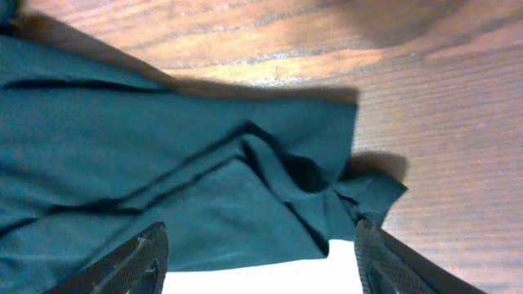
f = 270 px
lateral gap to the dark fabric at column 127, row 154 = left 5 in
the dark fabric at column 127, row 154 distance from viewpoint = 10 in
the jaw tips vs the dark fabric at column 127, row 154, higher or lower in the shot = lower
